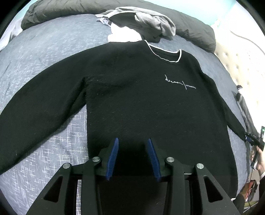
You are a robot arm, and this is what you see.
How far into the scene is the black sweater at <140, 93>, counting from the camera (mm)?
Approximately 189 millimetres.

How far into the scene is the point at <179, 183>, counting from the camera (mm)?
Approximately 49 millimetres.

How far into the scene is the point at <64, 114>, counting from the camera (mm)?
Approximately 124 millimetres.

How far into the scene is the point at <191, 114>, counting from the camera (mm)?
Approximately 214 millimetres.

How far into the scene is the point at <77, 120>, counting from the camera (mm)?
Approximately 142 millimetres.

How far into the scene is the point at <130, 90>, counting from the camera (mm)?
Approximately 183 millimetres.

